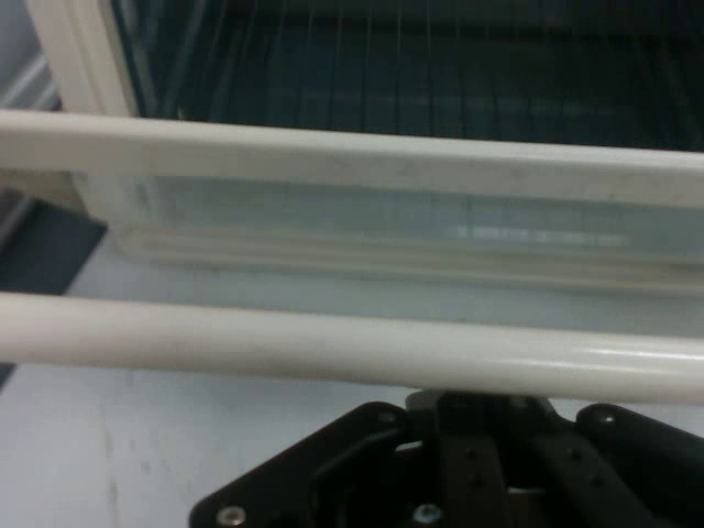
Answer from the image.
what depth is the spot at pixel 174,480 at
a: 0.24 m
b: 0.35 m
b: 0.35 m
Now find how far the spot at pixel 228,442 is from the spot at pixel 151,480.
a: 0.04 m
b: 0.06 m
a: 0.04 m
If I'm looking through this camera, how far away is the spot at pixel 151,480?
a: 0.66 m
b: 1.22 m
c: 2.28 m
d: 0.35 m
d: 0.35 m
i need the depth for the spot at pixel 100,484
a: 0.12 m
b: 0.21 m
c: 0.35 m
c: 0.35 m
Roughly how far is the spot at pixel 178,471 from the spot at pixel 111,454 in the actual scene?
a: 0.06 m
b: 0.09 m
c: 0.04 m
c: 0.04 m
